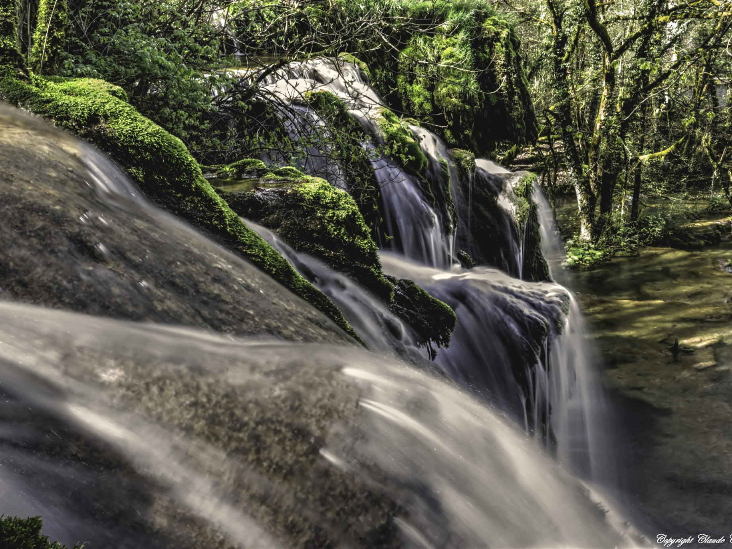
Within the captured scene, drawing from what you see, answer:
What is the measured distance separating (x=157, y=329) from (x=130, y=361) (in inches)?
10.1

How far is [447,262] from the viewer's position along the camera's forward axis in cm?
802

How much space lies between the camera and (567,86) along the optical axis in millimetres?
16278

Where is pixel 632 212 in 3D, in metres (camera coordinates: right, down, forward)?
(9.87, -2.31, 18.91)

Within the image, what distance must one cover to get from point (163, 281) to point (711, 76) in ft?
54.7

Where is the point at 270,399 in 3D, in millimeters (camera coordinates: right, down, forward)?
(-339, 447, 1807)

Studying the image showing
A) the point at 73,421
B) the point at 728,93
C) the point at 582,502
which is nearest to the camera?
the point at 73,421

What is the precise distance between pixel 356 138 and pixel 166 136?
10.8 feet

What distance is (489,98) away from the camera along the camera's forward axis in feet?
40.9

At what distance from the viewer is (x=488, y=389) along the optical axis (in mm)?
5155

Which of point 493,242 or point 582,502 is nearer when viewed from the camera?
point 582,502

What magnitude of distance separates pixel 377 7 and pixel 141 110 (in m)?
3.30

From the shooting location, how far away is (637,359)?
1001 cm

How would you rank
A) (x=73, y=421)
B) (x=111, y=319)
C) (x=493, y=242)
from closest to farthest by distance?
(x=73, y=421), (x=111, y=319), (x=493, y=242)

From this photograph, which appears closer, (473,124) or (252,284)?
(252,284)

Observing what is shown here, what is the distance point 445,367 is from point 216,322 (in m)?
2.69

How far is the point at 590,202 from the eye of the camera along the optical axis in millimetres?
17150

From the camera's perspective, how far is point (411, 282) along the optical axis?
4.71m

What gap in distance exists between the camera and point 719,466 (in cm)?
680

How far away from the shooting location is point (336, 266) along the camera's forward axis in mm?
4001

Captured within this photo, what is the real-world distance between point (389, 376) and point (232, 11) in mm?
5910

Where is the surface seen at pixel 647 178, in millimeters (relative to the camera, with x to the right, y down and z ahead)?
(10693, -3650, 19389)

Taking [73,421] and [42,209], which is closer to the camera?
[73,421]
